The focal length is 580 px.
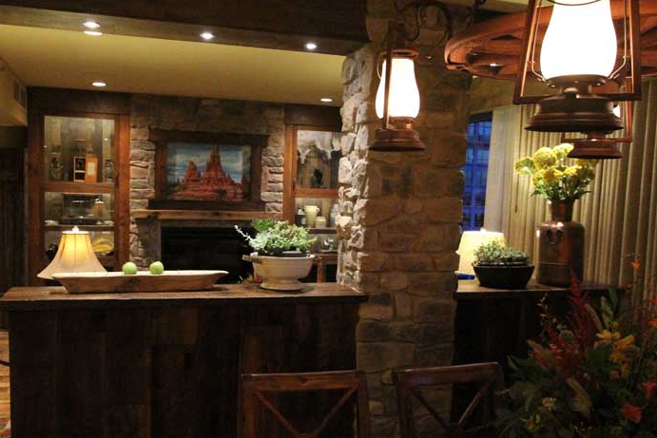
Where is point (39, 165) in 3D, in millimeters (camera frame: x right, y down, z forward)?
(-2832, -522, 5571)

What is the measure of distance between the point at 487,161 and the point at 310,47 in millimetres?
2901

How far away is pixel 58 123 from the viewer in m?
5.67

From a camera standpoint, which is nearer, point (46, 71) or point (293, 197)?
point (46, 71)

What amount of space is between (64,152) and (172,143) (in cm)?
106

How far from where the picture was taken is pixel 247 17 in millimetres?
2755

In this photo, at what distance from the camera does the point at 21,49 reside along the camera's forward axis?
4.09 metres

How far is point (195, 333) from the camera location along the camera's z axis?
2.79 meters

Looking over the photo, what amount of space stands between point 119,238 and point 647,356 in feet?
17.6

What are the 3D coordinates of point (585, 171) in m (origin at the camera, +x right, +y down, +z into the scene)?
(1.39, -0.26, 3.26)

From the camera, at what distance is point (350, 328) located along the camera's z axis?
3023 millimetres

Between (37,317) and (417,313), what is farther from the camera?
(417,313)

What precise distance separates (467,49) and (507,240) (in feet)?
12.4

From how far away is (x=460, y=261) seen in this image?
153 inches

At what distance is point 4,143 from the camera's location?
5.98 m

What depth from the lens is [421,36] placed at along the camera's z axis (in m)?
2.98

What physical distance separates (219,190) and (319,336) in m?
3.47

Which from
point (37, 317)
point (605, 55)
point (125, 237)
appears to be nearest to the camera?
point (605, 55)

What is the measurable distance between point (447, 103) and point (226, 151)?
3566 millimetres

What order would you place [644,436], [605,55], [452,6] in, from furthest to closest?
[452,6]
[644,436]
[605,55]

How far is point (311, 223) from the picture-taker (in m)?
6.44

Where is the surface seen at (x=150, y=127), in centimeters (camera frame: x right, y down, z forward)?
(-182, -93, 587)
